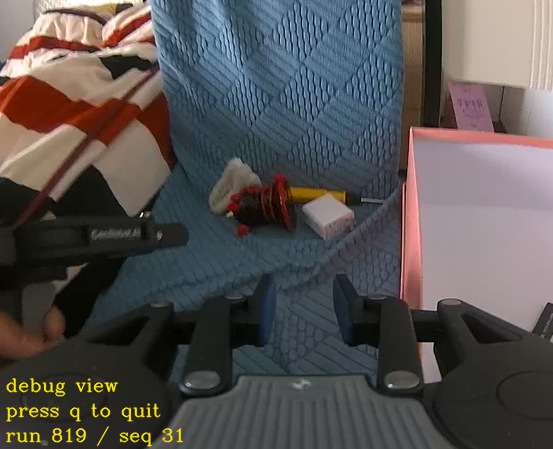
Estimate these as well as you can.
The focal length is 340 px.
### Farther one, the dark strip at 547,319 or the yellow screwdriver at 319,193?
Comparing the dark strip at 547,319 with the yellow screwdriver at 319,193, the object at greater depth is the yellow screwdriver.

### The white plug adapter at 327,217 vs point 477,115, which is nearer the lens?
Of the white plug adapter at 327,217 and point 477,115, the one in front from the camera's view is the white plug adapter at 327,217.

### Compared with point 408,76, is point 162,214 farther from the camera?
Yep.

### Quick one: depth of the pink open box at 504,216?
From where the picture was taken, the pink open box at 504,216 is about 37.2 cm away.

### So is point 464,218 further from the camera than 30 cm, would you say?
Yep.

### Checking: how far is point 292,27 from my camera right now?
From the viewpoint of this photo, point 292,27 is 36.4 cm away.

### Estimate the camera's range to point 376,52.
The depth of point 376,52 is 34.6 cm.

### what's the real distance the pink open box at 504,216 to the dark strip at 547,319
The vector from the pink open box at 504,216 to the dark strip at 547,319 has a length of 16.5 cm.

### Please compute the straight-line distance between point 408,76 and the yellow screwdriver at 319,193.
The real-world distance between point 408,76 and the yellow screwdriver at 319,193 is approximately 19.7 cm.

